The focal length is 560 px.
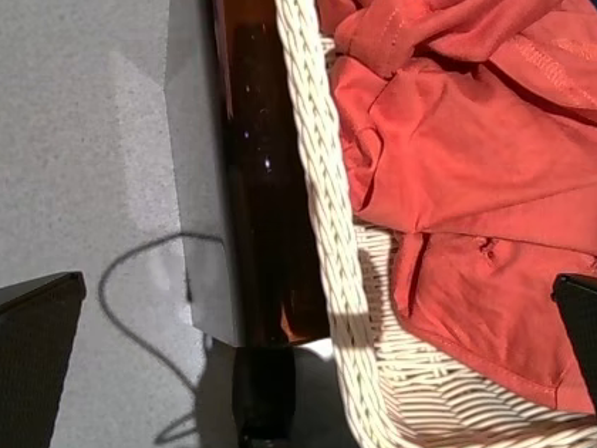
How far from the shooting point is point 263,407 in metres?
0.585

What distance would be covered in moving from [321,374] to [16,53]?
0.516 meters

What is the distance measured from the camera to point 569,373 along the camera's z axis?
24.5cm

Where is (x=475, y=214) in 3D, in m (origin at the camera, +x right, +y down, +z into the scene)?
(0.078, -0.004, 0.254)

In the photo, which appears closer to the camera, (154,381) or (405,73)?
(405,73)

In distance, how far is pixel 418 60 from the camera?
26.1 centimetres

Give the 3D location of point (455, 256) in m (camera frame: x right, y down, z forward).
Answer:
(0.071, 0.015, 0.260)

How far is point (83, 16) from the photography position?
25.62 inches

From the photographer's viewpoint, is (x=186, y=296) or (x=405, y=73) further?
(x=186, y=296)

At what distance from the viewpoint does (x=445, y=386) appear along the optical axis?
0.929 feet

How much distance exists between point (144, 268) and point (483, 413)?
0.448 meters

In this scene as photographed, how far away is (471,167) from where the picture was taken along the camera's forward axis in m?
0.254

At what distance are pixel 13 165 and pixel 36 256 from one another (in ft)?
0.362

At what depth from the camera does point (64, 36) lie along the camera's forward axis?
2.120 feet

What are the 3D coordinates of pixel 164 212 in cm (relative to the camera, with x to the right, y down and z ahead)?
(-15.5, -1.3, 63.5)

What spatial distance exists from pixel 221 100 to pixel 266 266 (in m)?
0.097

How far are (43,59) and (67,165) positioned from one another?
133mm

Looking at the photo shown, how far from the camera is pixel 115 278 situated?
62.1 cm

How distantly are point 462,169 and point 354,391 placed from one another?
4.28 inches

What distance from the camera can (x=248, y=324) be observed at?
0.296 meters

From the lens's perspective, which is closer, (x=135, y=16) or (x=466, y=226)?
(x=466, y=226)
